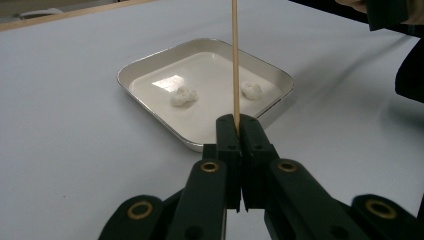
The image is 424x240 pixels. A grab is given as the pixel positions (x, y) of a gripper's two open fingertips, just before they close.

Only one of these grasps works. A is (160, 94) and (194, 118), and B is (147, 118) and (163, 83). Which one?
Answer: A

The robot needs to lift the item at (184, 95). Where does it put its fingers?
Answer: [[168, 94], [198, 110]]

